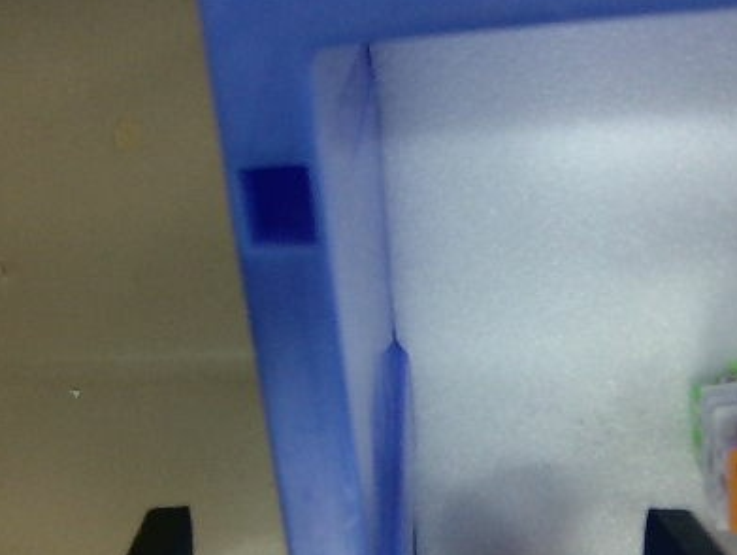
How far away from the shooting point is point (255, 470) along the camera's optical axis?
28.5 centimetres

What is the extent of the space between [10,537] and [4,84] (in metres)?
0.158

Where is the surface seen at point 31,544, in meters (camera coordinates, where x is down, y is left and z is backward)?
(0.093, 0.117, -0.300)

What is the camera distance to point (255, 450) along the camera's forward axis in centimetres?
28.2

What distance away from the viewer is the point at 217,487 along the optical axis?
0.945 feet

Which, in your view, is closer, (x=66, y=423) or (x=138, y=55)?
(x=138, y=55)

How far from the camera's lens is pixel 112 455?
0.285 m

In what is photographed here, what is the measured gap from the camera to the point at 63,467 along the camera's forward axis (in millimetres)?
287

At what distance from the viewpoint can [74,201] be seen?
251 mm

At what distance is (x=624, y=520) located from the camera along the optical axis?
0.863ft

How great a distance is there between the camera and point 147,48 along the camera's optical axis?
9.22 inches

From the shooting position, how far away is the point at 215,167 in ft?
0.806

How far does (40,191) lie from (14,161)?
0.011m

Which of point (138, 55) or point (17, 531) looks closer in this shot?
point (138, 55)

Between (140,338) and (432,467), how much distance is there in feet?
0.318

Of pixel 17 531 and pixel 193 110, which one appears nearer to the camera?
pixel 193 110

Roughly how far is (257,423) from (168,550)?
0.148 m

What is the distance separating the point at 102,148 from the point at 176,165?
0.071 ft

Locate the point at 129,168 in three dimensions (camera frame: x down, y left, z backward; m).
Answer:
(-0.031, 0.069, -0.247)

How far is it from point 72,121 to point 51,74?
0.55 inches

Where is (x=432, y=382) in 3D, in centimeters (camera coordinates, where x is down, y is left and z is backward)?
(3.0, -1.8, -24.9)
